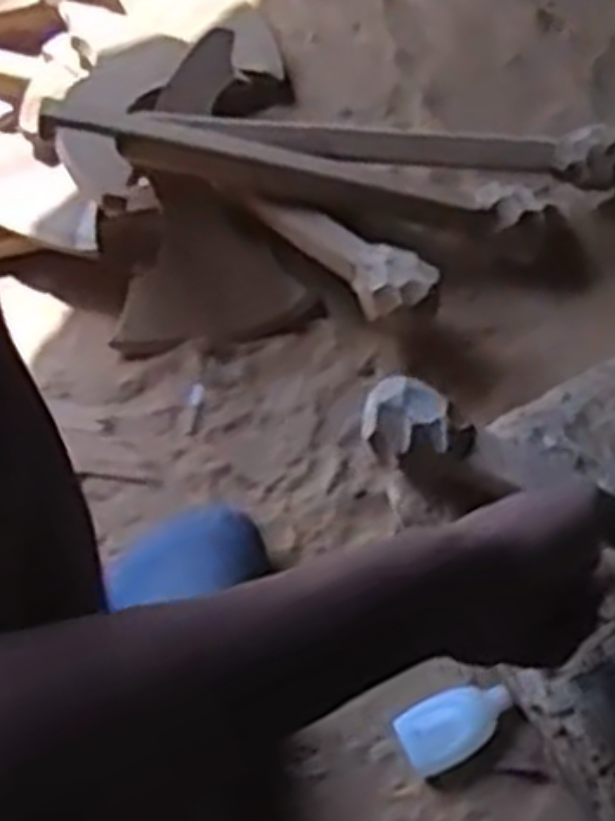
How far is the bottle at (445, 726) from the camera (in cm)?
81.5
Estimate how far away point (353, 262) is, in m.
0.905
